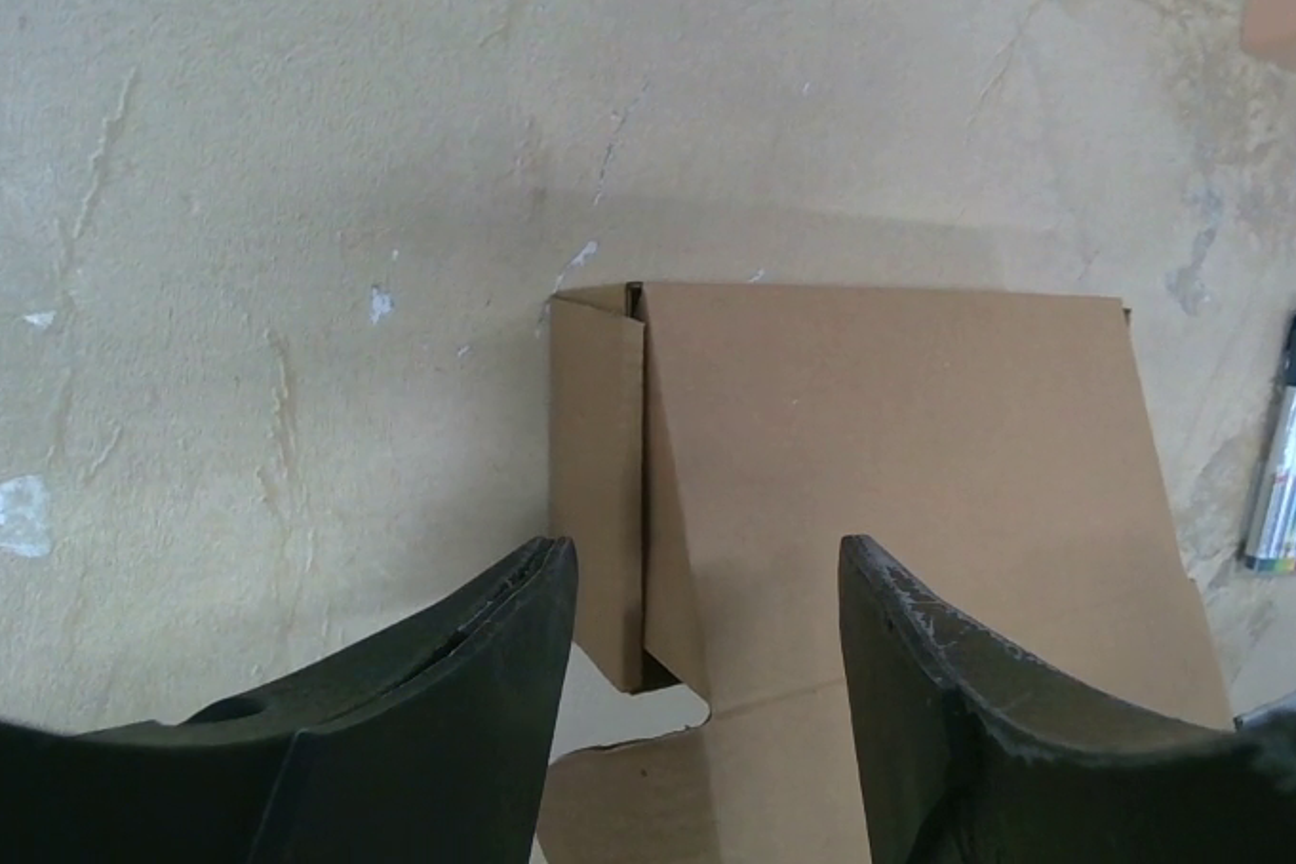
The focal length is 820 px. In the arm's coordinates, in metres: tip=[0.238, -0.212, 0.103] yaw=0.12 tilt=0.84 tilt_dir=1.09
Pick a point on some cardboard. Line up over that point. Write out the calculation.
Cardboard: pixel (922, 417)
Where the gripper would land: (607, 497)
Offset right in the image ≈ 0.077 m
Offset up in the image ≈ 0.015 m
Image right, in the arm's axes = (cos(yaw), sin(yaw)) = (cos(0.12), sin(0.12)) = (0.993, 0.120)
Image up, in the arm's axes = (-sin(yaw), cos(yaw)) = (-0.120, 0.993)
Move = offset right × image right + offset up × image up = 0.077 × (0.993, 0.120) + 0.015 × (-0.120, 0.993) = (0.075, 0.024) m
New position = tip + move = (0.238, -0.212) + (0.075, 0.024) = (0.313, -0.188) m
Distance to move = √(0.075² + 0.024²) = 0.079 m
Lined up before the move (within 0.02 m)? 0.079 ≥ 0.02, so no
